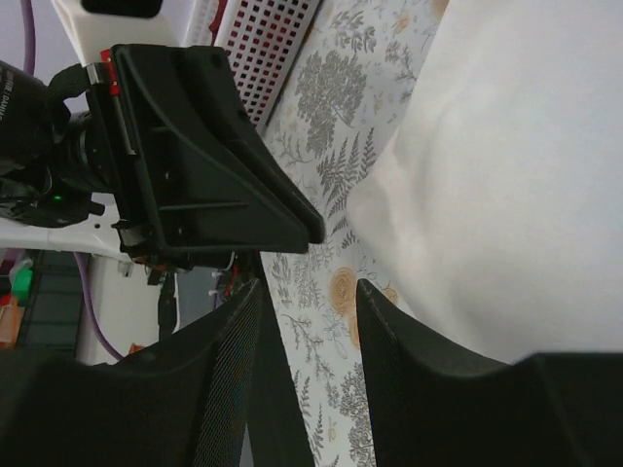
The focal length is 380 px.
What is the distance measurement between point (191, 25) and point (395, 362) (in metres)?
0.664

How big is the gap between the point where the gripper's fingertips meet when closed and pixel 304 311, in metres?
0.232

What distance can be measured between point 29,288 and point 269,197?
114.06 inches

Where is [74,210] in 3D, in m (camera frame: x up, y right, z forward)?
(0.020, -0.177, 0.282)

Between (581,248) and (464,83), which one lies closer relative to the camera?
(581,248)

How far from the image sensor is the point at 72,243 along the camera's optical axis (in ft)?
1.425

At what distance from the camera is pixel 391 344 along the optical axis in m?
0.084

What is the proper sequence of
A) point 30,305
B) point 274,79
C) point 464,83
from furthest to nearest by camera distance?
point 30,305
point 274,79
point 464,83

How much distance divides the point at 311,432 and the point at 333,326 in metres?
0.098

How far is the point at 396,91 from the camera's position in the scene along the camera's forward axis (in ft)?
0.991

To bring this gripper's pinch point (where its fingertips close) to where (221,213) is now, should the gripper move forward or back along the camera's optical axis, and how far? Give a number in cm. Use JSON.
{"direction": "forward", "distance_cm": 4.1}

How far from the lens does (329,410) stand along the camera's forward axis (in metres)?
0.319

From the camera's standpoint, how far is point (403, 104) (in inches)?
11.53

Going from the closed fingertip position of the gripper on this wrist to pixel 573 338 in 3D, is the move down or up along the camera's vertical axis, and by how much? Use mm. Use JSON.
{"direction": "down", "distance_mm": 20}

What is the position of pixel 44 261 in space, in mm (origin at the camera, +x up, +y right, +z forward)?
(-158, -1801, 2547)

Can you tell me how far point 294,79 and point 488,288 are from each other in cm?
38.4

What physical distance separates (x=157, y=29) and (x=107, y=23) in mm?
25

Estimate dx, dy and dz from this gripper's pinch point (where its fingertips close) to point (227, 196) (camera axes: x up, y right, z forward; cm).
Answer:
(3.9, -3.9, 3.5)

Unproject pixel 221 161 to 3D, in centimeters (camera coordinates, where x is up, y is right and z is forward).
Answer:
(3.5, -4.2, 17.6)

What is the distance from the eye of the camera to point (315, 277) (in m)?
0.366

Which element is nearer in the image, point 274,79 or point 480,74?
point 480,74

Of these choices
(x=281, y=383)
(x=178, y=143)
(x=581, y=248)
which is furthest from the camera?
(x=281, y=383)

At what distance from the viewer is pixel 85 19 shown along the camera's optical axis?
180 millimetres

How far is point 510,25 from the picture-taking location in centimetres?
19.4

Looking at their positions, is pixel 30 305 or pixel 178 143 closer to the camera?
pixel 178 143

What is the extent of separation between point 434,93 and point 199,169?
14.7 cm

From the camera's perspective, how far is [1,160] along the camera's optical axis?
0.210 metres
